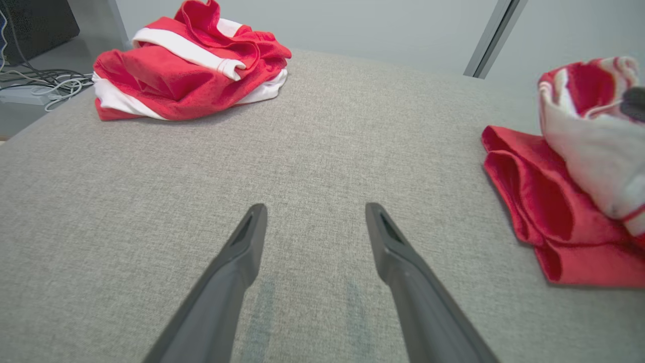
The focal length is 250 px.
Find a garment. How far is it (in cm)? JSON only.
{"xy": [202, 66], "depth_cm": 20.3}
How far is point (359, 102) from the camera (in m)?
0.263
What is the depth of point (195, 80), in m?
0.194
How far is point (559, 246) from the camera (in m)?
0.147
